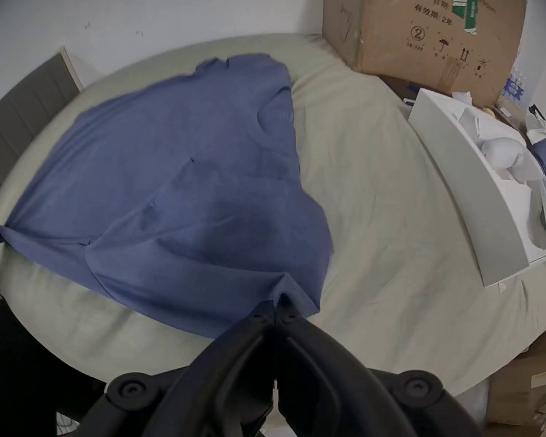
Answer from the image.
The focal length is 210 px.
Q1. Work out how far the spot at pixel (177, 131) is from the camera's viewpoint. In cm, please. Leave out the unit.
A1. 26.0

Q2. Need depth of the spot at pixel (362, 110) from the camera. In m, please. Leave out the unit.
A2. 0.281

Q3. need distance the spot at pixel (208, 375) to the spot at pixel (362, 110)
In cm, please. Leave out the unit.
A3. 36.0

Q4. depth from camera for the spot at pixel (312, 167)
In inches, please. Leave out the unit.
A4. 8.5

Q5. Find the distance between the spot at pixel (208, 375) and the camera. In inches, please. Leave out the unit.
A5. 2.0

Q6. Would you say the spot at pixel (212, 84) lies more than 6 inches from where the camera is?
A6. Yes.

